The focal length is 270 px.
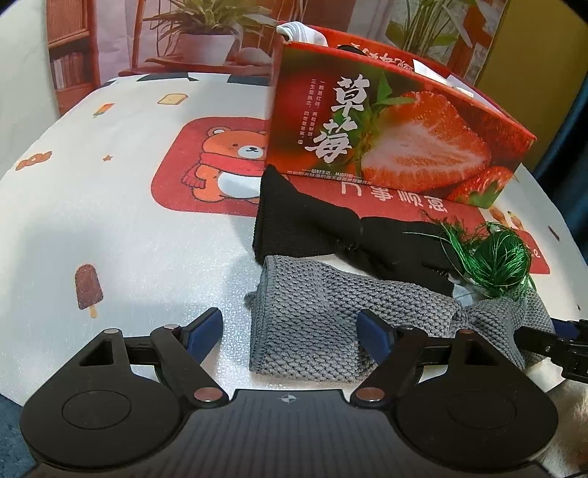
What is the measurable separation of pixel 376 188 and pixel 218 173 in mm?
160

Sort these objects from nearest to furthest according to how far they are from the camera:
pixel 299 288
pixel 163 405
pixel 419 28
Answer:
pixel 163 405 → pixel 299 288 → pixel 419 28

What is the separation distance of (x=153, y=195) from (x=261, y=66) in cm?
52.3

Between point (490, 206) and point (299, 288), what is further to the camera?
point (490, 206)

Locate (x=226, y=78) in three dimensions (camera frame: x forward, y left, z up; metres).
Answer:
(0.428, 0.116, 0.308)

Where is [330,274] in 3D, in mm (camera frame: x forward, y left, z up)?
(157, -24, -17)

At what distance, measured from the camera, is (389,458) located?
0.038 meters

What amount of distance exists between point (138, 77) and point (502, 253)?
64.7cm

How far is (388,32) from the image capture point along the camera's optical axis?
470 millimetres

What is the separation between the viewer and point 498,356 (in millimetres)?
64

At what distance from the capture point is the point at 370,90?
0.187m

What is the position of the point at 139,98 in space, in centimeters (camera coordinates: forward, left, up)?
(33.8, 23.9, 23.3)

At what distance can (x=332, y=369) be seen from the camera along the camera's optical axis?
13.0cm

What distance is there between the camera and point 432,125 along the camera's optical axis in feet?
0.683

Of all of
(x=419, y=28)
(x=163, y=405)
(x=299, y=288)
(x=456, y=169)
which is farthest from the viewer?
(x=419, y=28)

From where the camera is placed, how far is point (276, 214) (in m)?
0.188

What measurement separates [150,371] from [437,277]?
0.668 ft

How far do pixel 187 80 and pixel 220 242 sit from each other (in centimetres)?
38.9

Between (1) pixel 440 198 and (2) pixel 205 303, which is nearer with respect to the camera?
(2) pixel 205 303

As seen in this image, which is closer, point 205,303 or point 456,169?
point 205,303

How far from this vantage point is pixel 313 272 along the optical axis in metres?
0.157

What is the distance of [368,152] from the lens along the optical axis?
9.27 inches

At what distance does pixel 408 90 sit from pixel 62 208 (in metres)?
0.325
